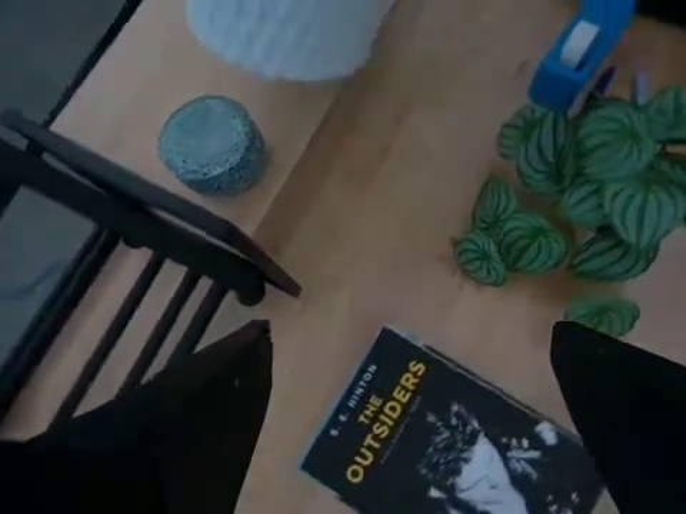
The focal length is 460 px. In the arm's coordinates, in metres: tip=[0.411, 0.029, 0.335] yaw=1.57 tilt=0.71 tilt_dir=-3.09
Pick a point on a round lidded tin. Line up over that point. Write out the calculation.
Round lidded tin: pixel (213, 143)
Spot straight below the gripper: (399, 410)
Gap right in the image ≈ -0.113 m
Gap up in the image ≈ 0.150 m
Image right, in the arm's axes = (cos(yaw), sin(yaw)) = (cos(1.57), sin(1.57)) = (0.001, 1.000)
Image up, in the arm's axes = (-sin(yaw), cos(yaw)) = (-1.000, 0.001)
Move = gap right × image right + gap up × image up = -0.113 × (0.001, 1.000) + 0.150 × (-1.000, 0.001) = (-0.150, -0.113) m
Goal = tip + move = (0.411, 0.029) + (-0.150, -0.113) = (0.261, -0.084) m
Length of the move = √((-0.150)² + (-0.113)²) = 0.188 m
Lined up before the move (within 0.02 m)? 0.188 ≥ 0.02, so no
